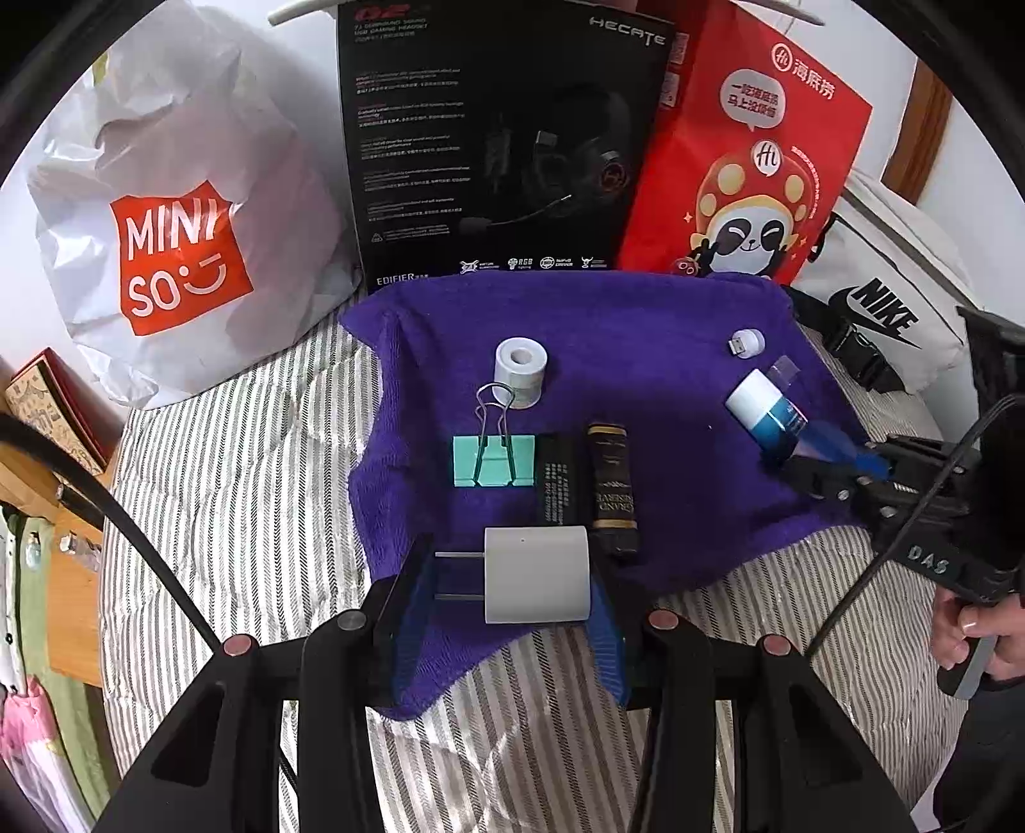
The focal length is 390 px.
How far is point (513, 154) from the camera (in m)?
0.21
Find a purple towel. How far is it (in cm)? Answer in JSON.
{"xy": [640, 334], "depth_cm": 27.4}
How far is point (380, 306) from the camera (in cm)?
22.4
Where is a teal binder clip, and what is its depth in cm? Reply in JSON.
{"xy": [492, 459], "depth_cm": 19.8}
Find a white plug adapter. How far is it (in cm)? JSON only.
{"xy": [536, 575], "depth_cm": 9.9}
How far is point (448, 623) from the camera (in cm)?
16.5
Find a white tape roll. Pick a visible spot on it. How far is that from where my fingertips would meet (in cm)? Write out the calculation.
Where the fingertips would meet: pixel (505, 546), depth ~ 13.1 cm
White tape roll: pixel (520, 372), depth ~ 20.8 cm
Ahead = object depth - fingertip depth = 20.8 - 13.1 = 7.7 cm
Right of the fingertips ~ 0.8 cm
Down from the fingertips ~ -7.3 cm
Total distance = sqrt(ahead**2 + right**2 + down**2) = sqrt(7.7**2 + 0.8**2 + (-7.3)**2) = 10.6 cm
